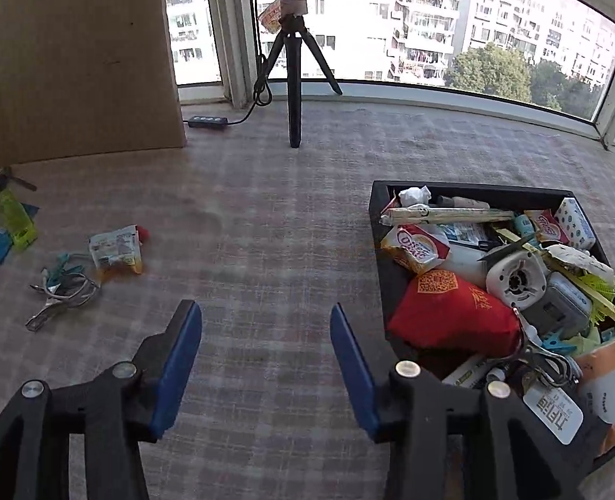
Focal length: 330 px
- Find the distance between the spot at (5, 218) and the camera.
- Around 34.2 cm
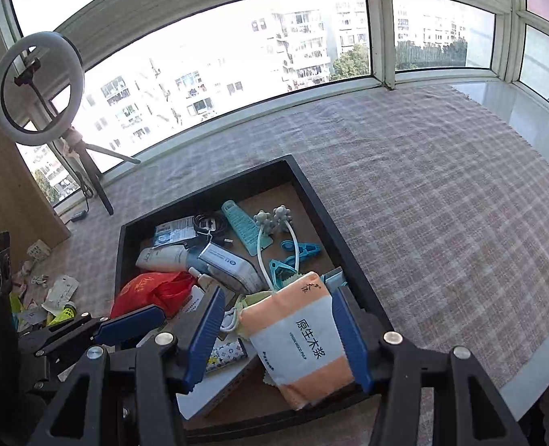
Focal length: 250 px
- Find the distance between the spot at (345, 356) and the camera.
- Around 18.0 cm
